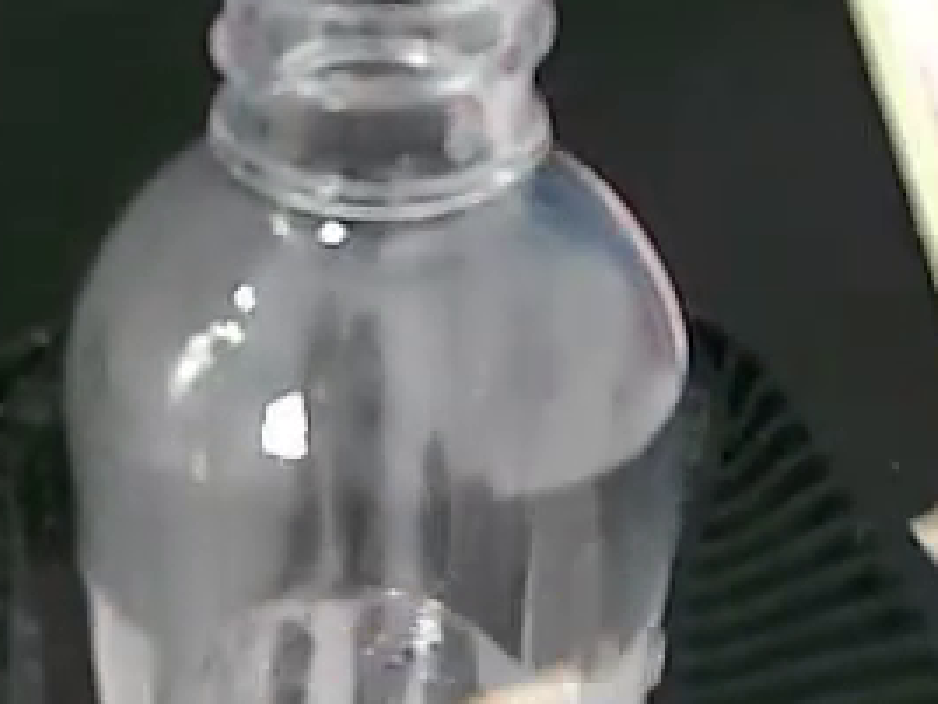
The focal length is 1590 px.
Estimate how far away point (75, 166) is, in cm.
24.5
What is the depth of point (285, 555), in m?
0.110
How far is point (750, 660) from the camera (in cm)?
9.5
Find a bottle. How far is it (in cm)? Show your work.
Position in the image: (383, 439)
Edges: (75, 450), (691, 450)
Size in the image = 691 - 75 = 616 px
Real size ~ 4.5 cm
Depth = focal length * real size / size in the image = 1590 * 4.5 / 616 = 11.6 cm
